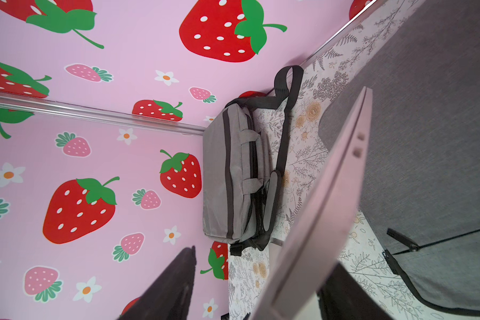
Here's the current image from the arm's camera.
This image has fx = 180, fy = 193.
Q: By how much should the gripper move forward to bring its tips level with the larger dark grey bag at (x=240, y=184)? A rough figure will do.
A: approximately 37 cm
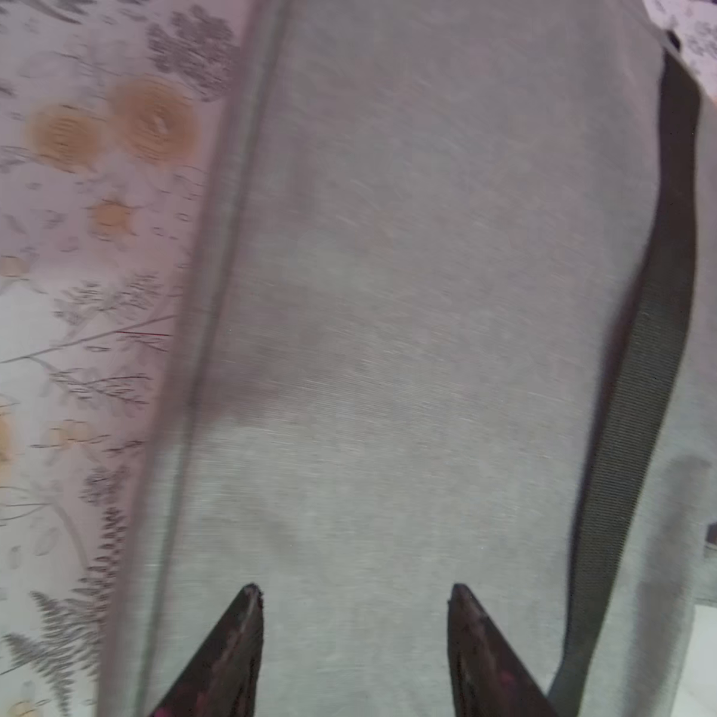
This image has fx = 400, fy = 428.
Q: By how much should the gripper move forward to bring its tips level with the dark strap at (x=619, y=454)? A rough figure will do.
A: approximately 10 cm
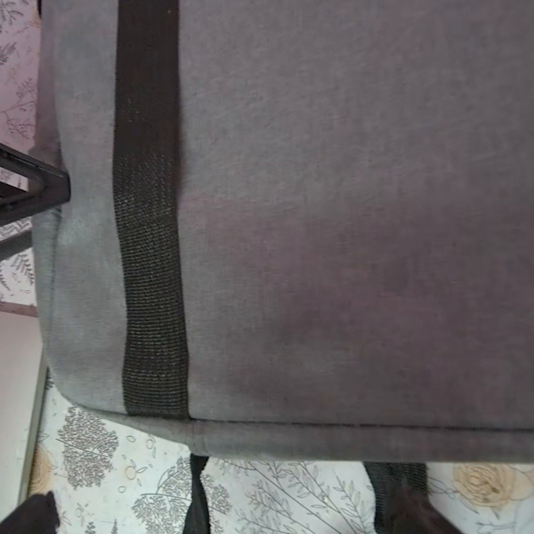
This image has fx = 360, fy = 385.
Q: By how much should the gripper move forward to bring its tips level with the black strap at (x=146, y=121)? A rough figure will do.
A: approximately 12 cm
